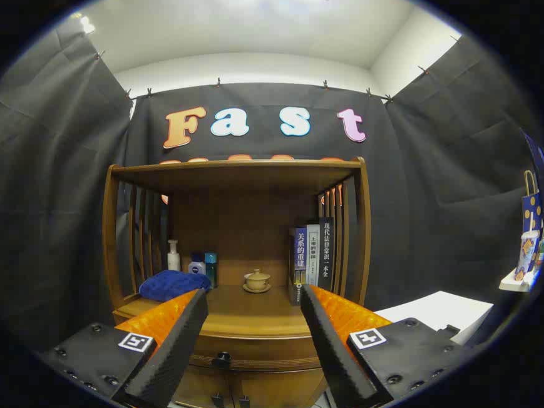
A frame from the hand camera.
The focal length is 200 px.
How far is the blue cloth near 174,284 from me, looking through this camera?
49.3 cm
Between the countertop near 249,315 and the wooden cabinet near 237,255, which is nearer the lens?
the countertop
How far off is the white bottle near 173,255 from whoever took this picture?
65.9 cm
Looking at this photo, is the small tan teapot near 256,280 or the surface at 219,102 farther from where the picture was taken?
the surface at 219,102
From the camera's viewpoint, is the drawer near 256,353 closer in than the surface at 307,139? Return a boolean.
true
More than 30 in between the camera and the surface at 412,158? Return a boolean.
true
